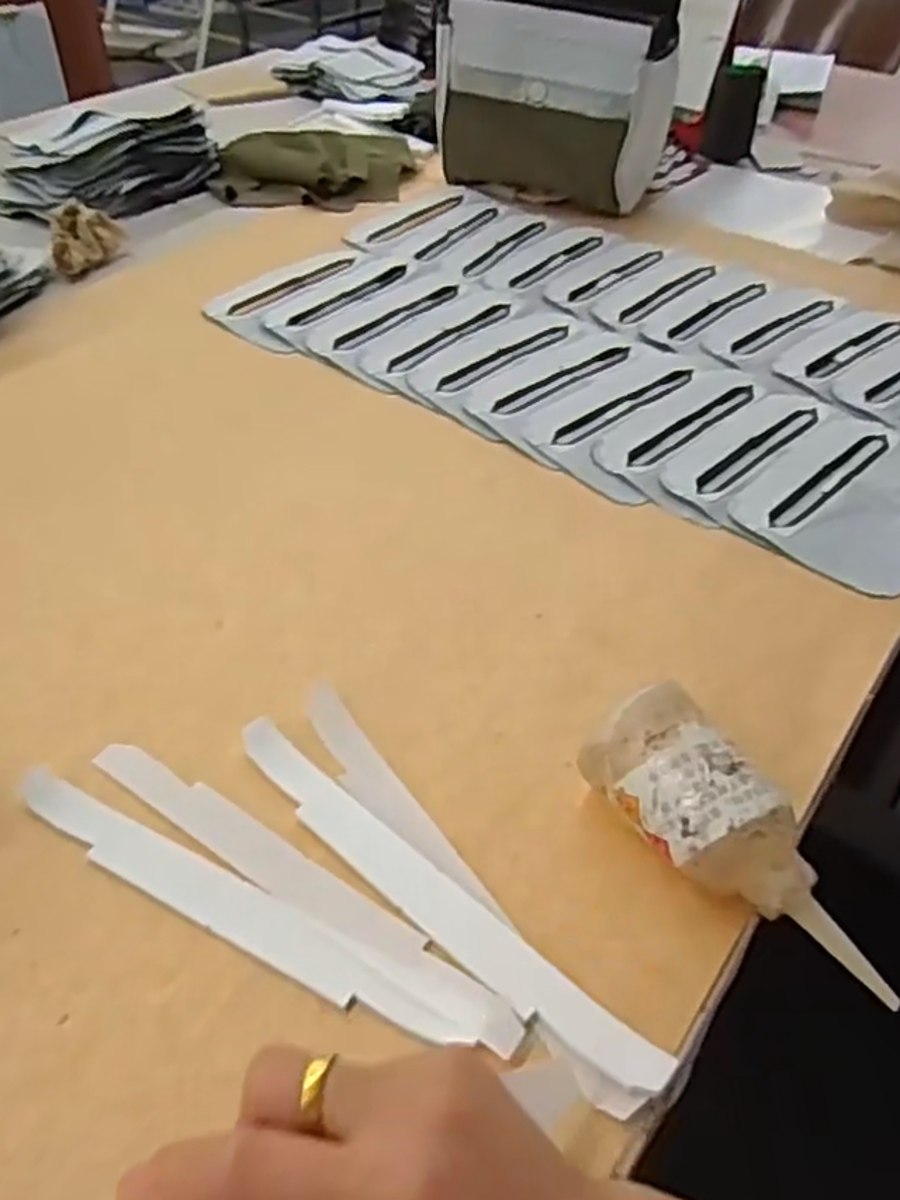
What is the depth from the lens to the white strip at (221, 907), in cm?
40.5
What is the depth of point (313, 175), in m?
1.00
